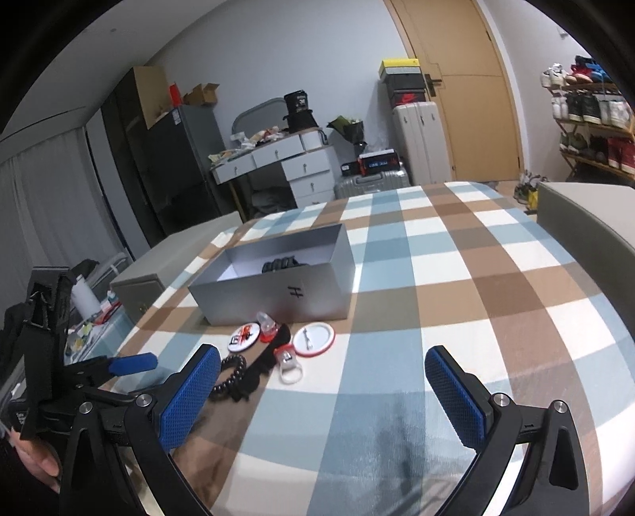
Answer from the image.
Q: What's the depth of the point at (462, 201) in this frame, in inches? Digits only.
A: 16.0
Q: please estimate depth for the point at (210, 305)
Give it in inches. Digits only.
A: 10.5
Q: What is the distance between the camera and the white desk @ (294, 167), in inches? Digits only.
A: 63.9
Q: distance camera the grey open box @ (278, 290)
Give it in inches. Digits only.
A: 9.1
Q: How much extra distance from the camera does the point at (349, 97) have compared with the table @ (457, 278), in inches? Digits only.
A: 54.5
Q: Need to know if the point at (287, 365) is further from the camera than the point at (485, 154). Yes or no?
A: no
